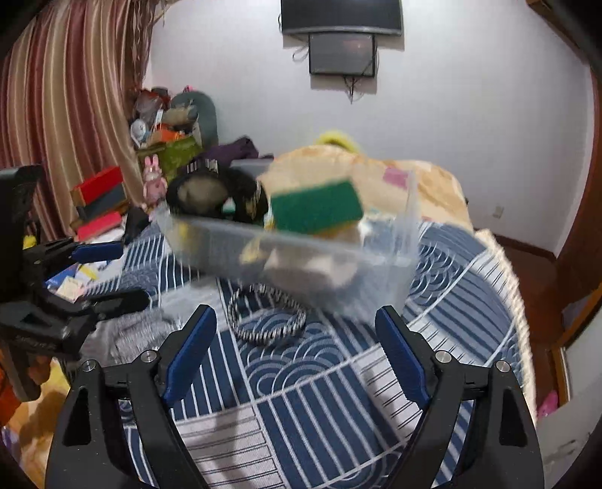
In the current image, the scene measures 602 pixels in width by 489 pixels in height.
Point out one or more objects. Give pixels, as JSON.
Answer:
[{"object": "striped ring", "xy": [267, 320]}]

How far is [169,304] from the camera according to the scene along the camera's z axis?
21.4 centimetres

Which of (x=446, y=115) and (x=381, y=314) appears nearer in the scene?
(x=381, y=314)

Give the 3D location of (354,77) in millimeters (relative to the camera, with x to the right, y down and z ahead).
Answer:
(369, -1052, 1101)

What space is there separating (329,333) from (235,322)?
0.08m

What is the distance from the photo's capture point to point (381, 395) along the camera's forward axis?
0.414ft

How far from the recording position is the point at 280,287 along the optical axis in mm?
196

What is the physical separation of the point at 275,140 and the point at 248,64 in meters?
0.62

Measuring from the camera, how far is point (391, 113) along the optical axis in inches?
46.08

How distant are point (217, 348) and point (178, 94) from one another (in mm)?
2037

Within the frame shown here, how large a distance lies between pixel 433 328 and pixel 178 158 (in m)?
1.68

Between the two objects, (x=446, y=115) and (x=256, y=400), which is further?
(x=446, y=115)

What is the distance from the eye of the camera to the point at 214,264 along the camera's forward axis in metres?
0.22

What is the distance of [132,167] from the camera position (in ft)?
4.55

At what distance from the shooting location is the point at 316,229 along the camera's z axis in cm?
15.9

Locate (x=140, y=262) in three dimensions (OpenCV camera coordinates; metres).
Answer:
(-0.219, 0.018, 0.280)

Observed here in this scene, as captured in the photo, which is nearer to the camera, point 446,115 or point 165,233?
point 165,233

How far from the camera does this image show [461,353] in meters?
0.13
